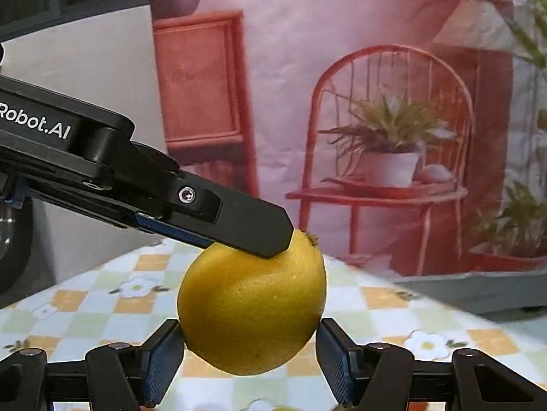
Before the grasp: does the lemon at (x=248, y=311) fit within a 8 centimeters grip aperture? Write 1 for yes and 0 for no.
1
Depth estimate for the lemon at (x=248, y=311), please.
12 centimeters
